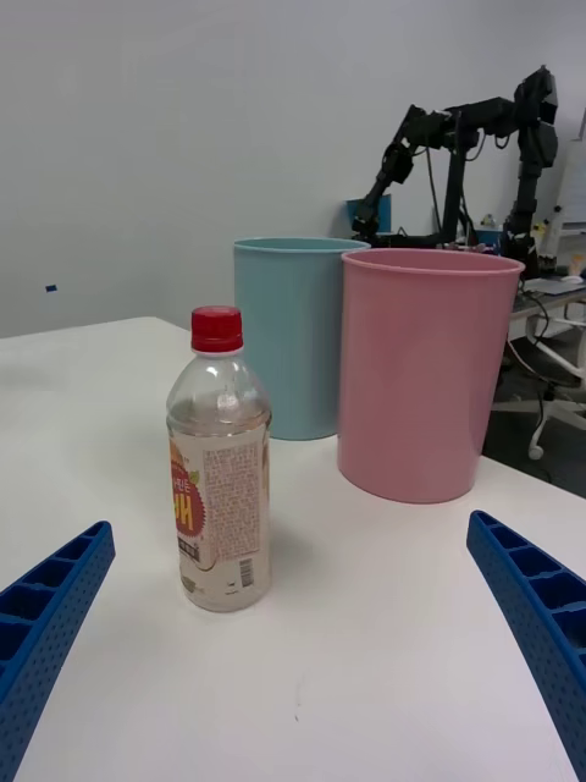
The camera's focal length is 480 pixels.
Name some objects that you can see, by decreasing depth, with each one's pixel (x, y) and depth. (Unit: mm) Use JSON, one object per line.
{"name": "white office chair", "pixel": [563, 408], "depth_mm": 2367}
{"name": "light blue bin", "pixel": [288, 290], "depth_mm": 503}
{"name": "pink bin", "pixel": [425, 331], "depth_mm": 393}
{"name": "plastic bottle", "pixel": [219, 413], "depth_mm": 285}

